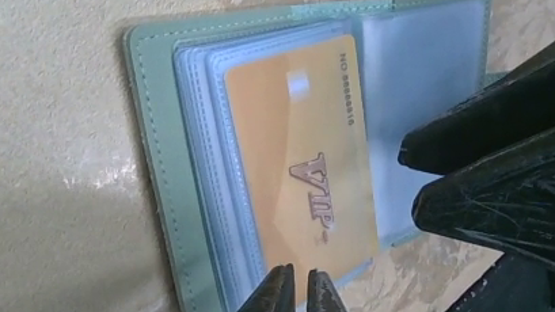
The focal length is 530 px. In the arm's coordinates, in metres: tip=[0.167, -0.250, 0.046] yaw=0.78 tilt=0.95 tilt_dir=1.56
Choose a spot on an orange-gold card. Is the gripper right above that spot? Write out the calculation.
Orange-gold card: at (297, 99)
Where the gripper would land: (244, 257)
Error right in the picture ≈ 0.020 m
Error up in the picture ≈ 0.048 m
Picture right, in the arm's axes = (cos(yaw), sin(yaw)) = (cos(0.78), sin(0.78)) = (0.711, 0.703)
Picture up, in the arm's axes = (-sin(yaw), cos(yaw)) = (-0.703, 0.711)
Move = error right × picture right + error up × picture up = 0.020 × (0.711, 0.703) + 0.048 × (-0.703, 0.711) = (-0.020, 0.048) m
Goal = tip + move = (0.167, -0.250) + (-0.020, 0.048) = (0.147, -0.202) m
Distance to move = √((-0.020)² + 0.048²) = 0.052 m
Lined up (within 0.02 m)? 0.052 ≥ 0.02, so no
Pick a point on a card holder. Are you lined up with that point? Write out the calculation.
Card holder: at (152, 42)
Where the gripper would land: (244, 257)
Error right in the picture ≈ -0.024 m
Error up in the picture ≈ 0.064 m
Picture right, in the arm's axes = (cos(yaw), sin(yaw)) = (cos(0.78), sin(0.78)) = (0.711, 0.703)
Picture up, in the arm's axes = (-sin(yaw), cos(yaw)) = (-0.703, 0.711)
Move = error right × picture right + error up × picture up = -0.024 × (0.711, 0.703) + 0.064 × (-0.703, 0.711) = (-0.062, 0.029) m
Goal = tip + move = (0.167, -0.250) + (-0.062, 0.029) = (0.105, -0.221) m
Distance to move = √((-0.062)² + 0.029²) = 0.068 m
Lined up (within 0.02 m)? 0.068 ≥ 0.02, so no
